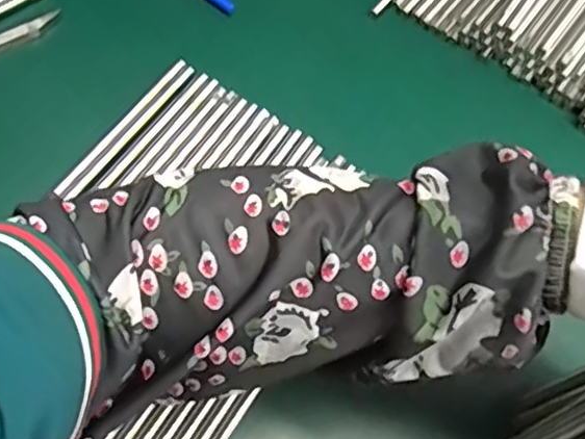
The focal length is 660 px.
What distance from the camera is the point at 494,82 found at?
1.574 feet

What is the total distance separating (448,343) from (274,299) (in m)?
0.066

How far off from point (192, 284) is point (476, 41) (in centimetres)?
33.0

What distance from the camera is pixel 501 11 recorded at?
18.59 inches

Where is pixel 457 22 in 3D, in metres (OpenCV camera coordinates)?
(0.117, -0.141, 0.482)

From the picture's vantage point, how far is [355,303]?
241mm

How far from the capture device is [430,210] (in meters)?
0.234

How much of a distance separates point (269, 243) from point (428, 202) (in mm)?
58

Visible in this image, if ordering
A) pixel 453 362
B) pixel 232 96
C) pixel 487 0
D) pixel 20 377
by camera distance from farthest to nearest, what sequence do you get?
1. pixel 487 0
2. pixel 232 96
3. pixel 453 362
4. pixel 20 377

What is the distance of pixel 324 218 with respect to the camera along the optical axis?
23.4cm

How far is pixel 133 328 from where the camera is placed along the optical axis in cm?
23.2

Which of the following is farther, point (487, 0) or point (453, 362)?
point (487, 0)

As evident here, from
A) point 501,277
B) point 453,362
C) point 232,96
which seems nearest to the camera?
point 501,277

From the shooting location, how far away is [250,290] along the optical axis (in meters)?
0.233

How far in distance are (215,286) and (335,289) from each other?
0.043m

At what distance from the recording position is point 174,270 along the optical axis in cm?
23.2

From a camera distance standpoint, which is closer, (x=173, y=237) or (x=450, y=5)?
(x=173, y=237)

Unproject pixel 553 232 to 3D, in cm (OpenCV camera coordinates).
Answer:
(8.8, 0.4, 23.2)

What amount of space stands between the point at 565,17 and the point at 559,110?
0.219 ft

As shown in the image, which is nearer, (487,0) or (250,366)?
(250,366)

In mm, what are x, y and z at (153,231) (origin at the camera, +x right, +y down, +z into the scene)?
(-50, 4, 232)

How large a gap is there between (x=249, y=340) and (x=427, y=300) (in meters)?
0.066

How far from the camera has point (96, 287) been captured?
0.222 metres
